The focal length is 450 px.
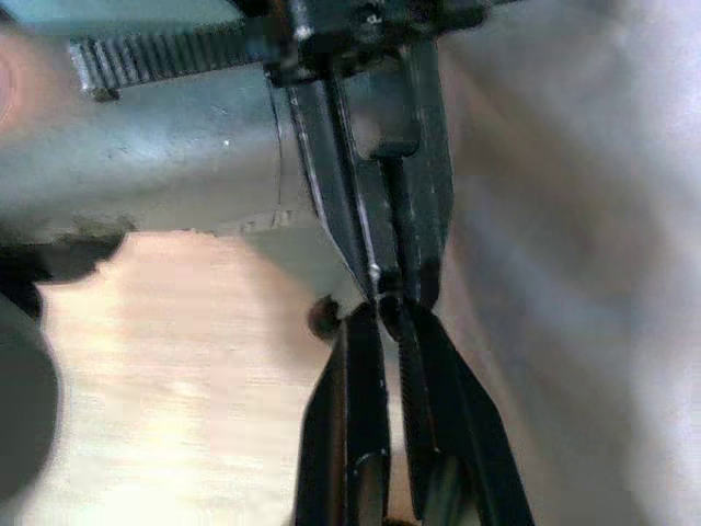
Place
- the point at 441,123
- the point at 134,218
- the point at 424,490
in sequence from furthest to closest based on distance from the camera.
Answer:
the point at 134,218
the point at 441,123
the point at 424,490

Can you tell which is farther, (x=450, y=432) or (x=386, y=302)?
(x=386, y=302)

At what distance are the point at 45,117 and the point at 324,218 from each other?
69mm

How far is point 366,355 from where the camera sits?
0.08 m

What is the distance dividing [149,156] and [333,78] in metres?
0.05

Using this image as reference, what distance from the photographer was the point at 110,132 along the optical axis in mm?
107

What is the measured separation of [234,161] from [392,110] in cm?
3.8

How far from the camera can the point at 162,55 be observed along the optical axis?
9.6 centimetres

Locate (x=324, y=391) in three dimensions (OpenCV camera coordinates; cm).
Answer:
(-0.4, 2.3, 7.7)

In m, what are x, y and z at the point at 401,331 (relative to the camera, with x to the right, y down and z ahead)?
(0.010, 0.014, 0.087)

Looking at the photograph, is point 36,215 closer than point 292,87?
No

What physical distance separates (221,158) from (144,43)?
0.03 meters

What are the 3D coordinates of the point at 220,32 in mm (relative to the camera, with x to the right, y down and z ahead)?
(-27, -48, 95)

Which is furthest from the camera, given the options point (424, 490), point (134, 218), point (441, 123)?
point (134, 218)

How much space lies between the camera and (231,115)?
0.314 ft

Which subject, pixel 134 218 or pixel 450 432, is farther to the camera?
pixel 134 218

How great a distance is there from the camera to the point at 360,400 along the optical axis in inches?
2.88

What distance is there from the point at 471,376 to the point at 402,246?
1.21 inches

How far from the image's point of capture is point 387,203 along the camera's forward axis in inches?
3.85

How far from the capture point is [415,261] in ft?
0.32

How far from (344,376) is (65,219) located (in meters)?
0.10

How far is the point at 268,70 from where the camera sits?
8.7cm

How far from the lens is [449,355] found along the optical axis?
8.3 cm
